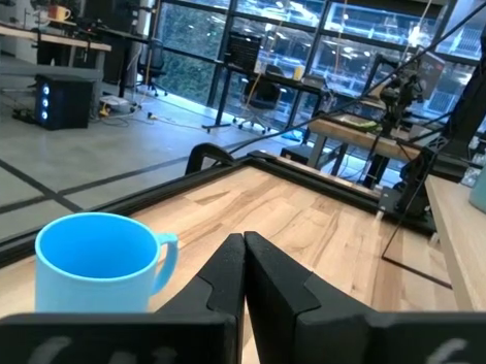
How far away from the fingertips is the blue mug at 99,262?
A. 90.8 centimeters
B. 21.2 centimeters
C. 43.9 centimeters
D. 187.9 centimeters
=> B
